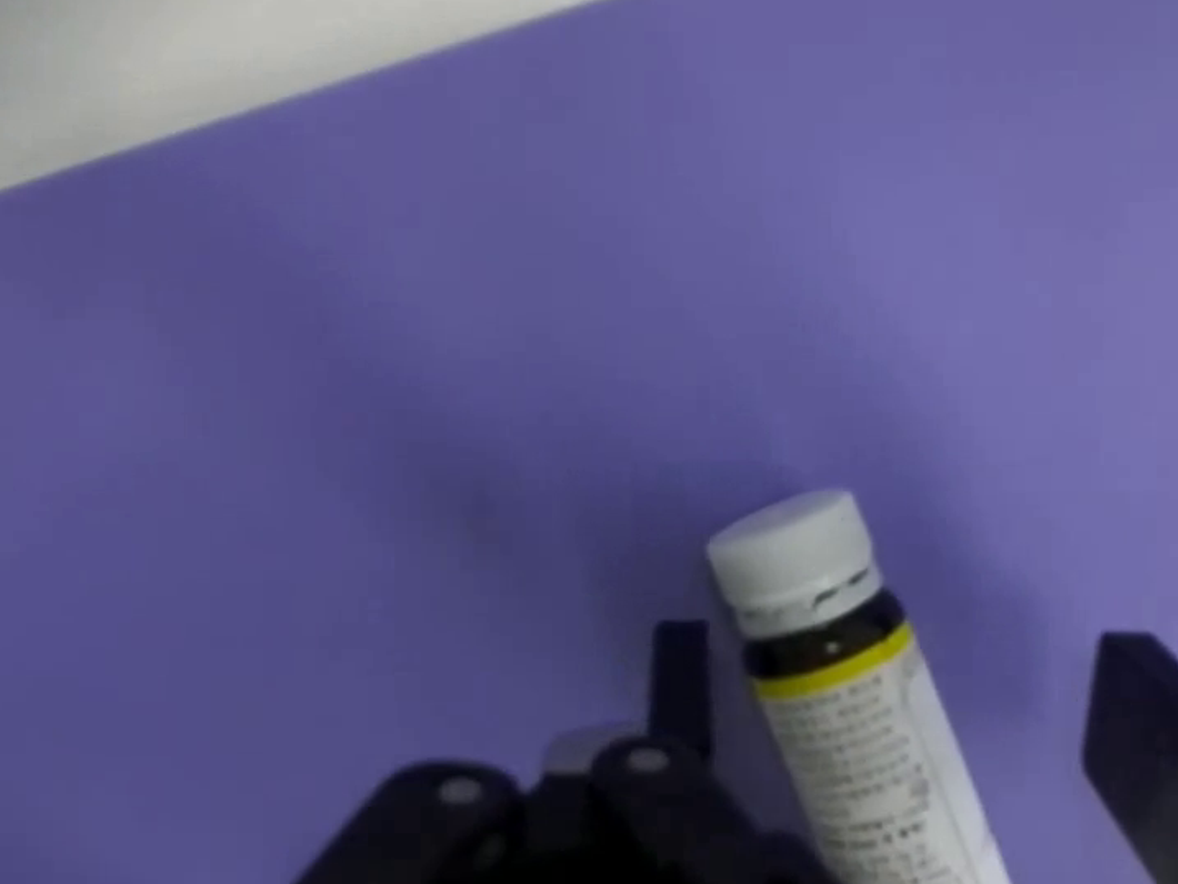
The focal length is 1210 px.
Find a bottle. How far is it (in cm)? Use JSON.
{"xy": [889, 786], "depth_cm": 16.1}
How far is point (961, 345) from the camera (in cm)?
17.5
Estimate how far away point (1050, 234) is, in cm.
17.1
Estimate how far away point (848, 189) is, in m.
0.17
